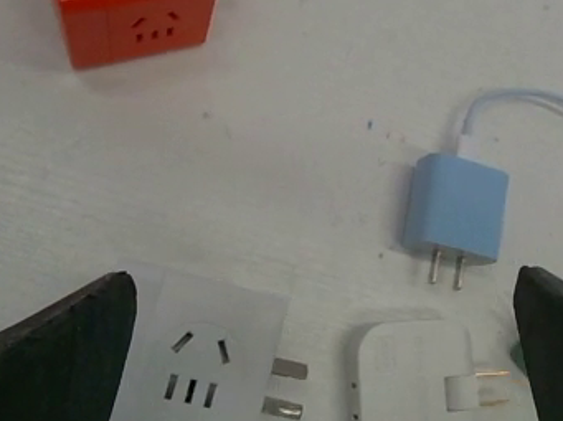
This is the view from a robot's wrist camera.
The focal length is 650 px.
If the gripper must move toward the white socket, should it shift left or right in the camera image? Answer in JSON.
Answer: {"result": "left"}
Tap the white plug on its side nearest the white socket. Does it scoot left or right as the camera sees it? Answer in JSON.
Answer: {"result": "right"}
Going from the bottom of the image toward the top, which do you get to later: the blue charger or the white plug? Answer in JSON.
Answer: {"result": "the blue charger"}
